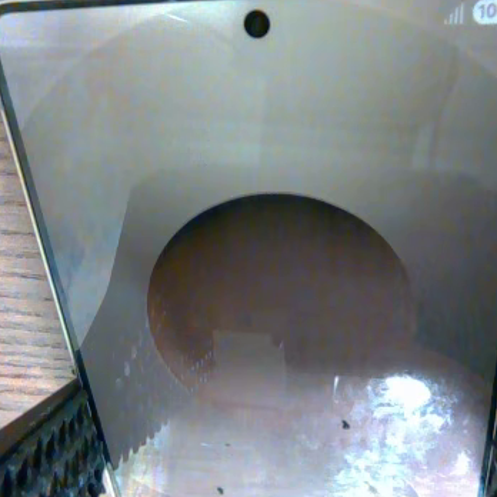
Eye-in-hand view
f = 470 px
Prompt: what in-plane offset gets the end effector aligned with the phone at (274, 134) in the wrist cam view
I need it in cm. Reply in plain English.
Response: Shift 0.4 centimetres left and 5.6 centimetres up.

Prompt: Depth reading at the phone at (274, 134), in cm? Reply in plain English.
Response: Its depth is about 7.1 centimetres.

